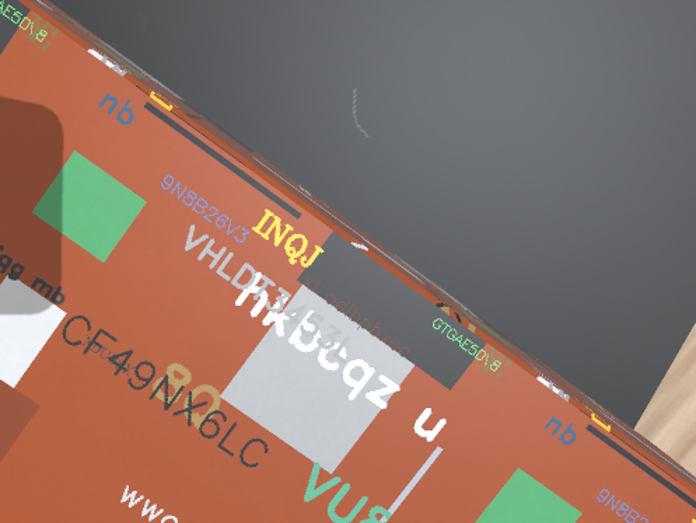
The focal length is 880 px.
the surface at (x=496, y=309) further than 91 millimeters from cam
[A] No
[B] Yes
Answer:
[B] Yes
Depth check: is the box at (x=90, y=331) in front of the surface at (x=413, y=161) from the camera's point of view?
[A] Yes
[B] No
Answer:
[A] Yes
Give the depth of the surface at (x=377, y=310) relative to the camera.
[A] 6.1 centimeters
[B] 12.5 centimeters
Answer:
[B] 12.5 centimeters
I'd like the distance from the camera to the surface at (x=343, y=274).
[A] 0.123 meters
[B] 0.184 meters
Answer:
[A] 0.123 meters
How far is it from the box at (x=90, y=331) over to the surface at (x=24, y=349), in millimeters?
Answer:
10 millimeters.
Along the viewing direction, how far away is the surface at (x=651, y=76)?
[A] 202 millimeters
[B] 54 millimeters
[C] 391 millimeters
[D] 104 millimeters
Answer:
[A] 202 millimeters
